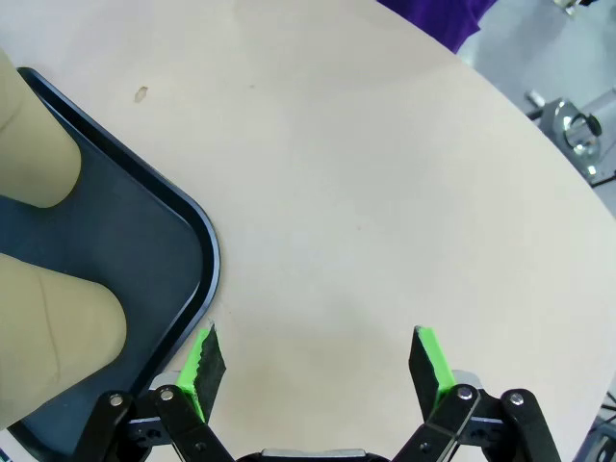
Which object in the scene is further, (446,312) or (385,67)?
(385,67)

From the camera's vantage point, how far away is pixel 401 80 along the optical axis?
0.29 m

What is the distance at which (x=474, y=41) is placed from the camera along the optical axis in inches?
57.83

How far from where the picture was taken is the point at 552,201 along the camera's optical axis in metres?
0.29

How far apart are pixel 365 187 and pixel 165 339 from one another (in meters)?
0.19

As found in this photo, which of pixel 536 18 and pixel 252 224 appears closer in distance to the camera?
pixel 252 224

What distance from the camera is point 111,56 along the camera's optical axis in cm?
25.6

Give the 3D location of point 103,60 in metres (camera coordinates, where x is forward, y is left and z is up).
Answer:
(0.254, 0.195, 0.167)

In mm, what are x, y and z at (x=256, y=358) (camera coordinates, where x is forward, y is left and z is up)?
(238, 40, -85)

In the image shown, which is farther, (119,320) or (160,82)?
(160,82)

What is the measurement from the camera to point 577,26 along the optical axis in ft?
5.67

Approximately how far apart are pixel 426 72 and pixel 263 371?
0.973ft

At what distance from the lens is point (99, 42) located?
10.08 inches

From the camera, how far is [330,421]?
238mm

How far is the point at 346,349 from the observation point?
0.25m

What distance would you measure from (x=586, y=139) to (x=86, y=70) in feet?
4.52

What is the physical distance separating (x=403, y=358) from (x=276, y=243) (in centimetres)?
13.1
